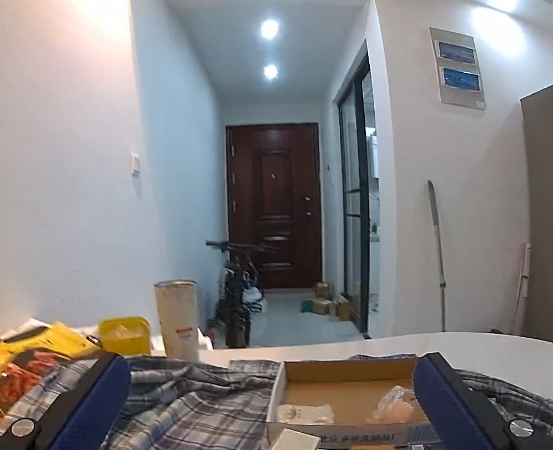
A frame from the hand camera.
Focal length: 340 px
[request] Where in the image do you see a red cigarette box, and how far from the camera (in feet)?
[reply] no red cigarette box in view
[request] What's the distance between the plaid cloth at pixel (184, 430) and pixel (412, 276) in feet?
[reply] 5.0 ft
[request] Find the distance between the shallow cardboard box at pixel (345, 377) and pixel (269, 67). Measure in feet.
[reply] 10.3 ft
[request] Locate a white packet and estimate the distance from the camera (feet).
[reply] (306, 413), 1.3 ft
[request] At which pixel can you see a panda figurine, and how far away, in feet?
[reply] no panda figurine in this image
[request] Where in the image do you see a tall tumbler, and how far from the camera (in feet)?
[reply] (176, 319), 1.9 ft
